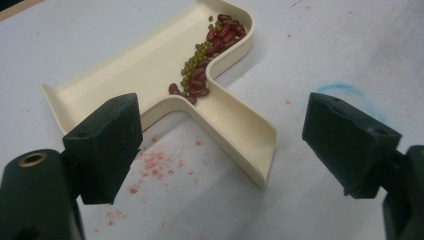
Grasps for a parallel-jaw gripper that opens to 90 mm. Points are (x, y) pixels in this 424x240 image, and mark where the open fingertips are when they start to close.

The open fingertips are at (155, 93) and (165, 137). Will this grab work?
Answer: Yes

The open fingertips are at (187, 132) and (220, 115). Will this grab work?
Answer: Yes

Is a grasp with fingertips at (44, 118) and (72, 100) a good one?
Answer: Yes

